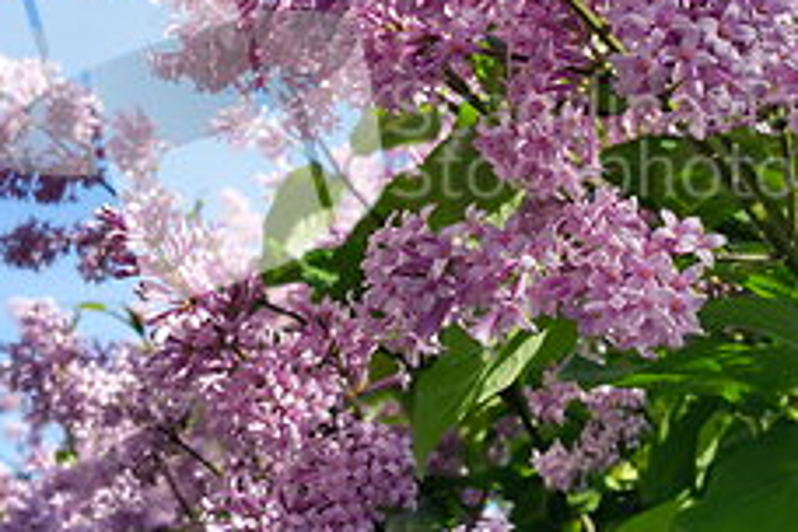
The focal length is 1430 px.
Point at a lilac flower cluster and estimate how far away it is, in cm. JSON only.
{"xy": [537, 274], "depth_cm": 44.9}
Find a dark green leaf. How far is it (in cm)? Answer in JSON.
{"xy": [782, 488], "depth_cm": 46.6}
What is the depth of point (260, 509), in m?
0.562
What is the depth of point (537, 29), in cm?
43.8
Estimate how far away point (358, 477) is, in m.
0.545
